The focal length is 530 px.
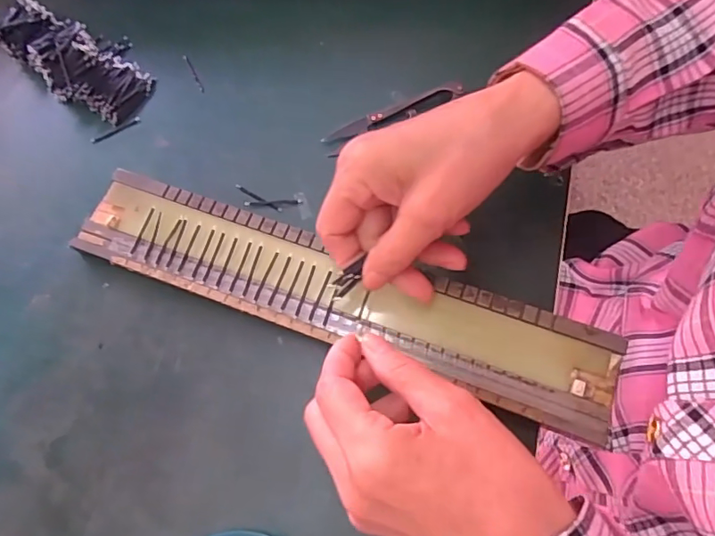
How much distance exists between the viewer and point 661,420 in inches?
8.89

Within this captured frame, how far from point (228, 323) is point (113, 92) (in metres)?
0.20

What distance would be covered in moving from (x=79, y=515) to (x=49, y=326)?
11.0 cm

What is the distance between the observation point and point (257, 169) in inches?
13.88

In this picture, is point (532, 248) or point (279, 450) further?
point (532, 248)

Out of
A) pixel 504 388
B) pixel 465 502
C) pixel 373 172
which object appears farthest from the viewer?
pixel 504 388

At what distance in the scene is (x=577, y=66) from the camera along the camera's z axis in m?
0.25

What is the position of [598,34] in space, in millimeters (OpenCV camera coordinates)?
(117, -113, 254)

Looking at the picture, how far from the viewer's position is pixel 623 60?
254 millimetres

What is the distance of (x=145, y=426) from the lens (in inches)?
11.52

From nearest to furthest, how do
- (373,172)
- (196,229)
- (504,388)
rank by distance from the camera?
(373,172), (504,388), (196,229)

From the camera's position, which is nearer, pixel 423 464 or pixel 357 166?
pixel 423 464

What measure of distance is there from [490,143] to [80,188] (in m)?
0.28

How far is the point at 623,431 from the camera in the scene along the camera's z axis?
1.050 ft

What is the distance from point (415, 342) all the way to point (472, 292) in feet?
0.14

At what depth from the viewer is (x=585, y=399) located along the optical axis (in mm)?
278

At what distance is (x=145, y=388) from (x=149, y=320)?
0.04m

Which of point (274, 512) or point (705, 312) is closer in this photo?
point (705, 312)

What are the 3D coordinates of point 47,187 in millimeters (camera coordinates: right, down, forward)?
(-212, -55, 359)

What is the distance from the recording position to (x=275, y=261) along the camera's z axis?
12.39 inches

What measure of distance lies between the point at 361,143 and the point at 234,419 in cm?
16.5

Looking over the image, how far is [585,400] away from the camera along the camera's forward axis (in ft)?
0.91

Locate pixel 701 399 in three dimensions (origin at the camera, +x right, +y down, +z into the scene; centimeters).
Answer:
(14.2, 5.4, 21.7)
